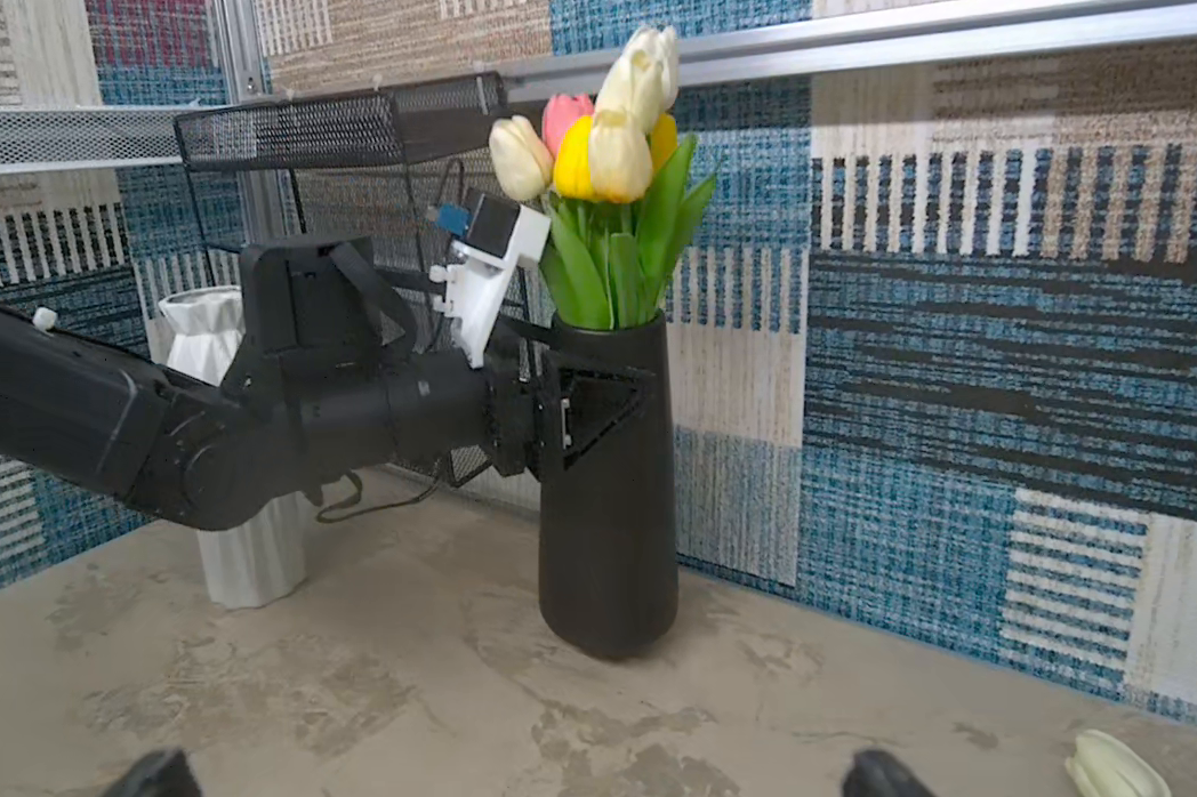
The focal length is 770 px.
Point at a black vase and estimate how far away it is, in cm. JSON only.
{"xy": [609, 574], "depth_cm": 51.1}
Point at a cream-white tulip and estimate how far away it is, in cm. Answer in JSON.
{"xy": [1111, 774], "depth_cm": 37.7}
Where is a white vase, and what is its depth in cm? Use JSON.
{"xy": [250, 560], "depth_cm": 63.0}
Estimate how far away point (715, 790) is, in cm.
43.3
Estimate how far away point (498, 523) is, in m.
0.746
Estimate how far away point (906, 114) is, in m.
0.501
